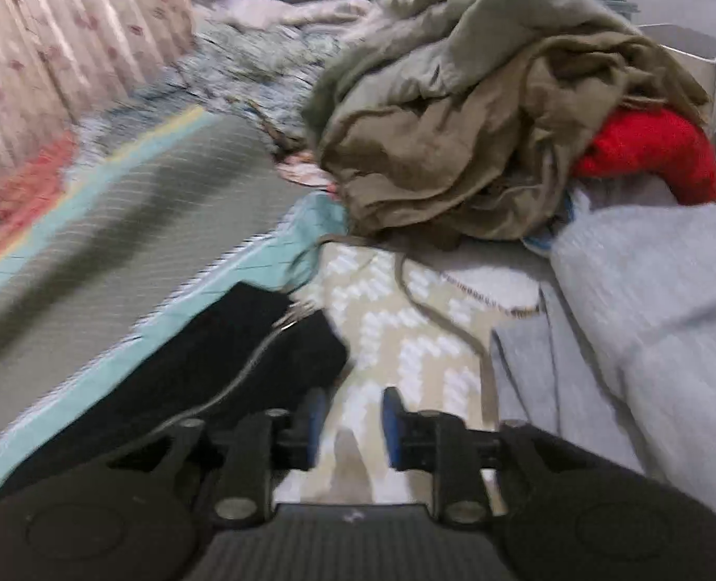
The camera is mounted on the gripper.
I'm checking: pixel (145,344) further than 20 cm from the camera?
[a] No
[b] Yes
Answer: b
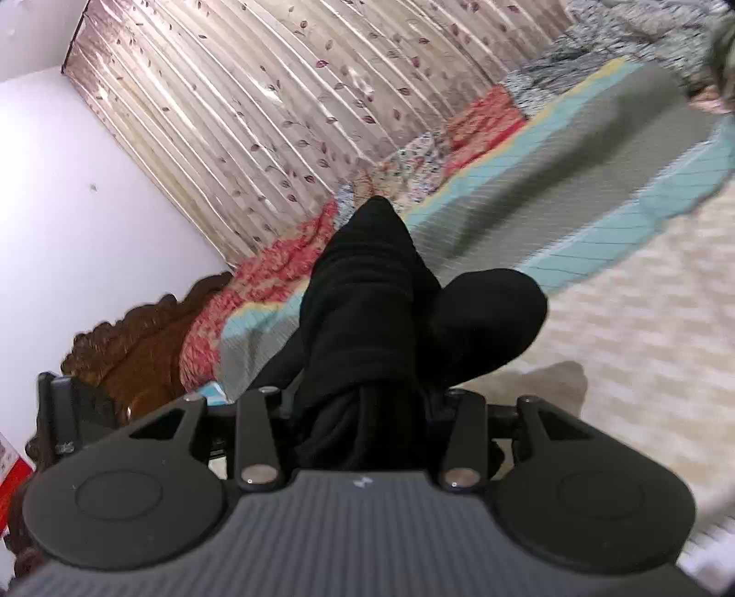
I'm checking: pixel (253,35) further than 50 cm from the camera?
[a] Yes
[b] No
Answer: a
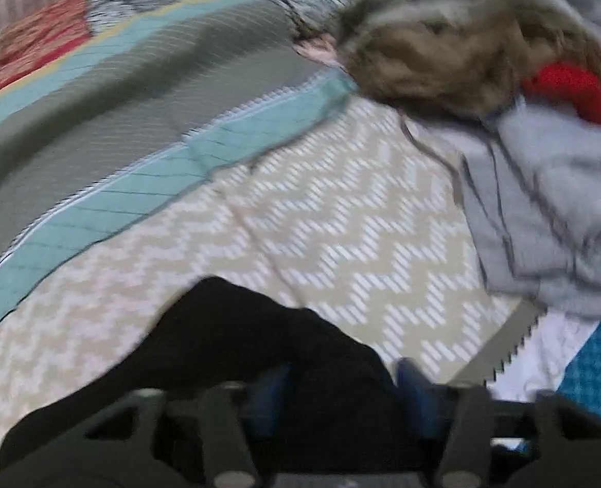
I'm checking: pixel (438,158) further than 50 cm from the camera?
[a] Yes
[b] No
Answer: b
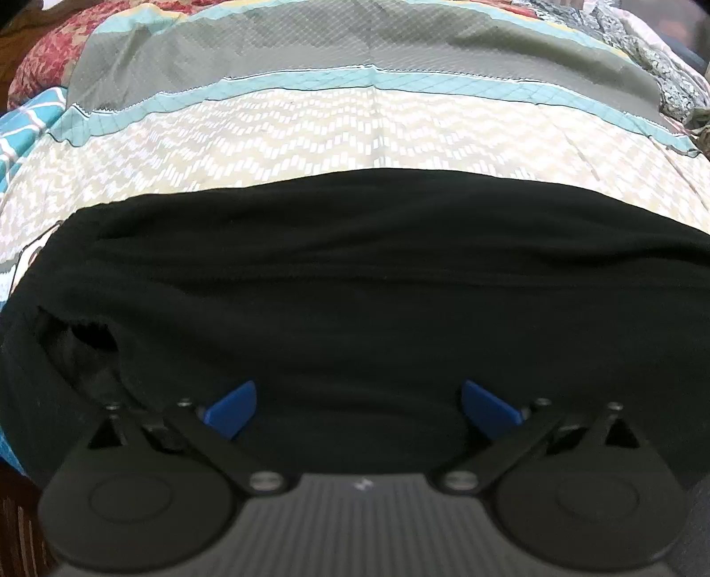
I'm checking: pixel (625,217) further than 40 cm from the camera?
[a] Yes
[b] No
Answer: b
